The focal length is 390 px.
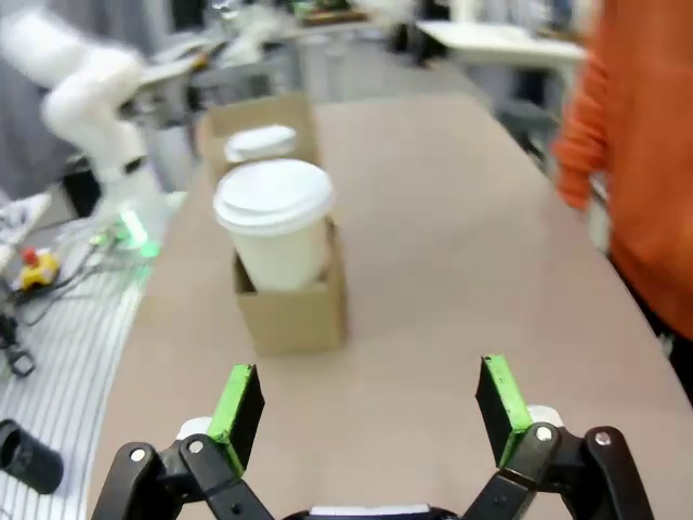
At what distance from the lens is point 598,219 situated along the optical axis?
1.86 m

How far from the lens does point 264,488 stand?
0.29 metres

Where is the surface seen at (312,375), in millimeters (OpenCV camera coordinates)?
(-32, 101, 365)

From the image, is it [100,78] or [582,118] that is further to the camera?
[100,78]

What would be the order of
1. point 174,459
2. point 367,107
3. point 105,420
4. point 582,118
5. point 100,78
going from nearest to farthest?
point 174,459
point 105,420
point 582,118
point 100,78
point 367,107

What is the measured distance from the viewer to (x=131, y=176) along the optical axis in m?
0.70

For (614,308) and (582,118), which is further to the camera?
(582,118)

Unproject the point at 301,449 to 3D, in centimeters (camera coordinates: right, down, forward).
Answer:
(-3.8, 15.3, 31.1)

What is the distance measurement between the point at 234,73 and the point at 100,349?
1745 millimetres

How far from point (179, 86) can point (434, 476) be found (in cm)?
237.8

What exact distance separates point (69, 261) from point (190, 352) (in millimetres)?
639

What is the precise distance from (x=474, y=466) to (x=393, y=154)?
522 mm

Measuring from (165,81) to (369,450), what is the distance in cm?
223.2

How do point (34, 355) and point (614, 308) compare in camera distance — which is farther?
point (34, 355)

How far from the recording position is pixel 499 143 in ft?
2.17

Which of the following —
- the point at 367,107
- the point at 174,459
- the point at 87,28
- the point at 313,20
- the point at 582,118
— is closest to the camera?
the point at 174,459

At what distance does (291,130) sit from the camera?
347 millimetres

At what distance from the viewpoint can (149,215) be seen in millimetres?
764

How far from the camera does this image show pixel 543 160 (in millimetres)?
2187

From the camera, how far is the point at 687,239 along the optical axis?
301 mm

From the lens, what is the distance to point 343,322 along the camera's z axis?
1.336 ft

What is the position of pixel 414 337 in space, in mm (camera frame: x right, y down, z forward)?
(67, 67, 383)

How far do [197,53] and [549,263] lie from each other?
8.291 feet
